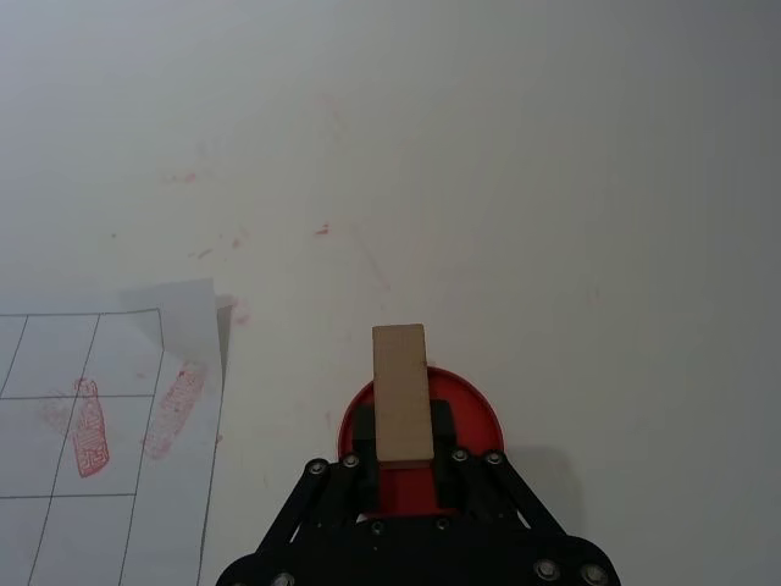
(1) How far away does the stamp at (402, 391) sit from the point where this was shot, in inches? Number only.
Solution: 6.4
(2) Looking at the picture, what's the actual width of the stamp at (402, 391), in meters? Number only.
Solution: 0.018
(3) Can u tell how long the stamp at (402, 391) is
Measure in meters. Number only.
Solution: 0.049
